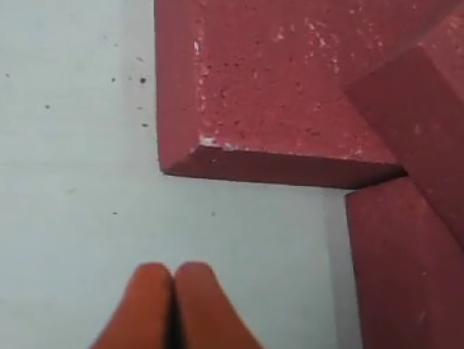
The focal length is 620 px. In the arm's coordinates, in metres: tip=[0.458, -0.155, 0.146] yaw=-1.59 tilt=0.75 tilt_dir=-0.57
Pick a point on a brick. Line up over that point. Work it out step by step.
Brick: at (273, 18)
Going straight down, the gripper lands at: (3, 313)
Gap right in the picture ≈ 0.105 m
Gap up in the picture ≈ 0.133 m
Picture right, in the arm's axes = (cos(yaw), sin(yaw)) = (cos(-1.59), sin(-1.59)) = (-0.019, -1.000)
Picture up, in the arm's axes = (-sin(yaw), cos(yaw)) = (1.000, -0.019)
Move = gap right × picture right + gap up × picture up = 0.105 × (-0.019, -1.000) + 0.133 × (1.000, -0.019) = (0.131, -0.108) m
Goal = tip + move = (0.458, -0.155) + (0.131, -0.108) = (0.589, -0.263) m
Length of the move = √(0.131² + (-0.108)²) = 0.170 m
Already lined up (within 0.02 m)? 0.170 ≥ 0.02, so no
